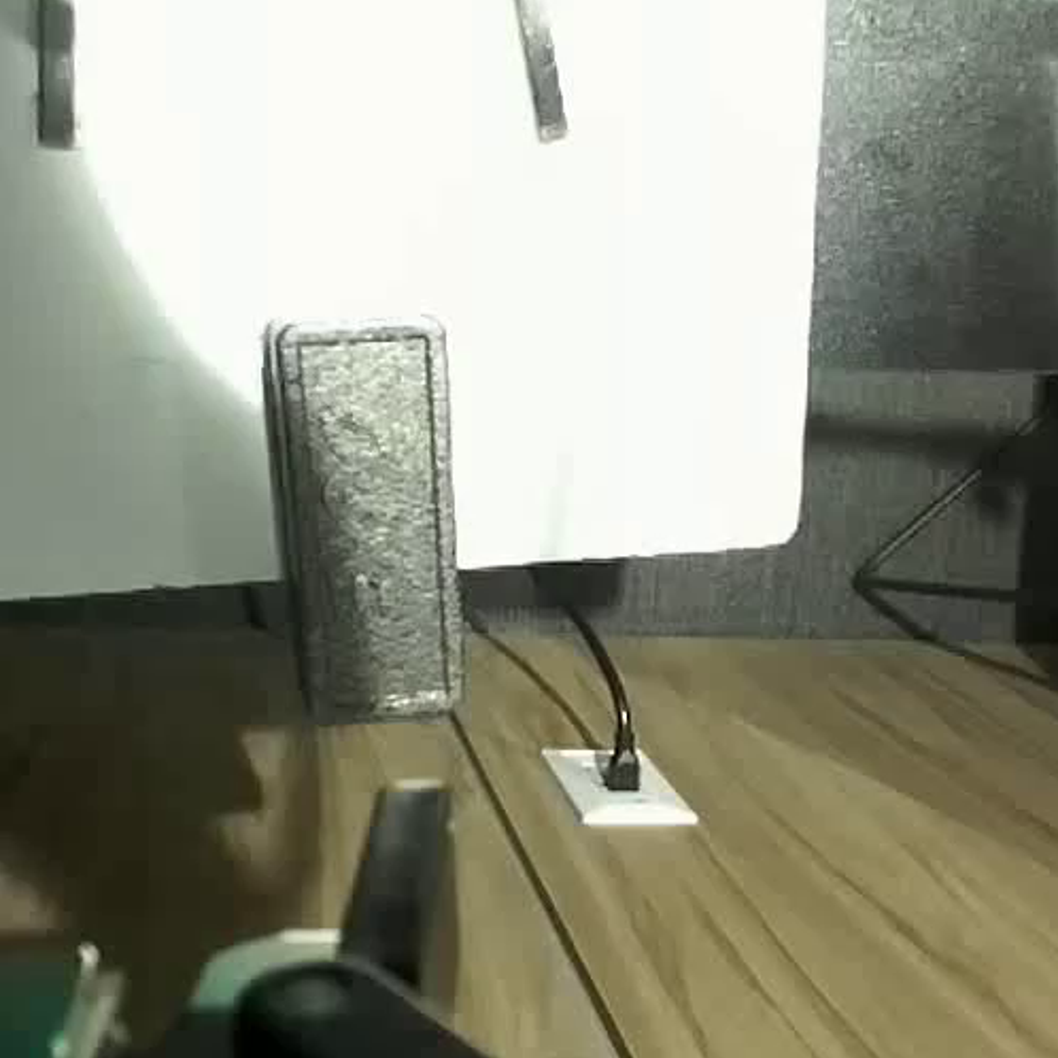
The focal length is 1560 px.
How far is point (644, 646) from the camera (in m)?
1.564
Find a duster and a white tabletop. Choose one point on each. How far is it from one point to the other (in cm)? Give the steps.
Duster: pixel (372, 523), depth ≈ 47.1 cm
White tabletop: pixel (629, 334), depth ≈ 49.0 cm
Gap across the image ≈ 9.9 cm
Depth gap = 49.0 - 47.1 = 1.9 cm
Distance = √(gap across the image² + depth gap²) = √(9.9² + 1.9²) = 10.1 cm
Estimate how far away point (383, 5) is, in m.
0.444
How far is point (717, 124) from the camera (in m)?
0.475
